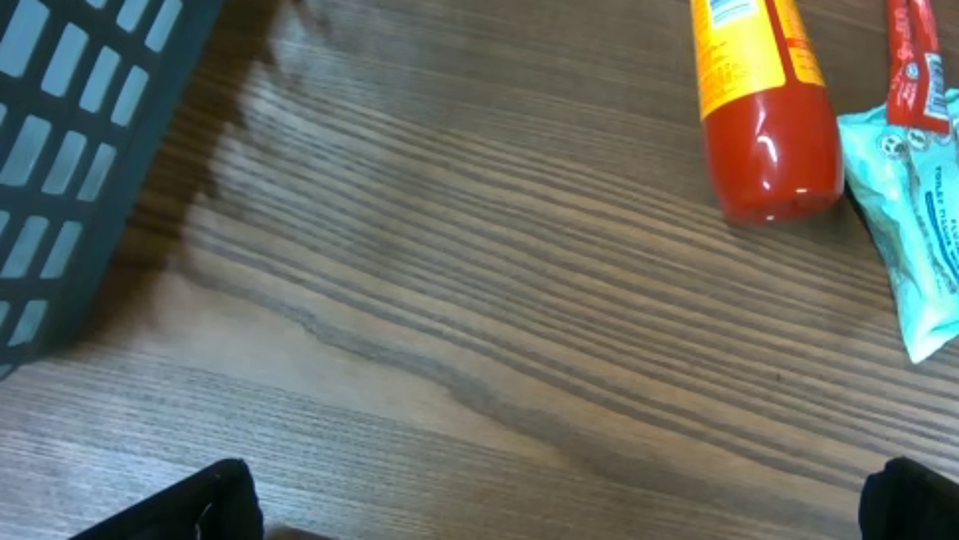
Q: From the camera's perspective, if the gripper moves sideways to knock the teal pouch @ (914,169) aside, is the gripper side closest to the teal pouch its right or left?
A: right
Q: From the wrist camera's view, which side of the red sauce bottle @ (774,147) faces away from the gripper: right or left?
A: right
